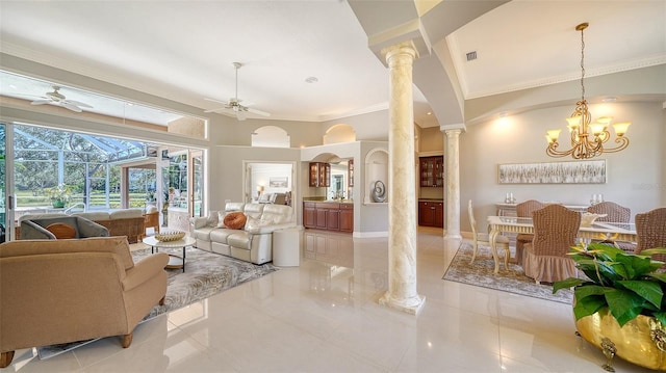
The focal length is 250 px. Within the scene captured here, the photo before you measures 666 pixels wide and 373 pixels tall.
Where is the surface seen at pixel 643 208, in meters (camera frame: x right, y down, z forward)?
(6.08, 0.43, 4.82)

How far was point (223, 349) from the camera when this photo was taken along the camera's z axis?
77.9 inches

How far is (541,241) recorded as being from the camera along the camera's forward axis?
3186 mm

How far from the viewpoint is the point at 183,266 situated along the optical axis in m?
3.72

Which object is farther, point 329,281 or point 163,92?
point 163,92

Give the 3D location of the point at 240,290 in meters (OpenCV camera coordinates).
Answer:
(-1.16, 1.31, 3.09)

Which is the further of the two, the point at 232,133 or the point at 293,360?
the point at 232,133

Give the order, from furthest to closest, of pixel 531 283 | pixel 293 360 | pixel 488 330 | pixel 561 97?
pixel 561 97, pixel 531 283, pixel 488 330, pixel 293 360

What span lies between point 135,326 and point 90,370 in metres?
0.48

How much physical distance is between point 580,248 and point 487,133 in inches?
195

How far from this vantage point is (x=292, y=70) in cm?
466

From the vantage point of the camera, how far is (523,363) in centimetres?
182

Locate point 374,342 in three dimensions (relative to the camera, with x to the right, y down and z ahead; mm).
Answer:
(343, 1302, 2053)

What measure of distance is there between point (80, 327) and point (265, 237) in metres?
2.36

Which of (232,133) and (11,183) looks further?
(232,133)

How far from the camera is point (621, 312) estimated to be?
1624mm

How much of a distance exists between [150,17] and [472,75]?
542 cm

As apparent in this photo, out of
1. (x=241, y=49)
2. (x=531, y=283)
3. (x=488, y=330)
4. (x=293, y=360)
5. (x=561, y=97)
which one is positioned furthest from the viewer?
(x=561, y=97)

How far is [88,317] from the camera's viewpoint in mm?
1899

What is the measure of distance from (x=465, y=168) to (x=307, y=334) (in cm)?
600

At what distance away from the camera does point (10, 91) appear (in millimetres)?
4129

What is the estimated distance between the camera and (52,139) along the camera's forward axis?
671cm

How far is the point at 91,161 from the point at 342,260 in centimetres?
881
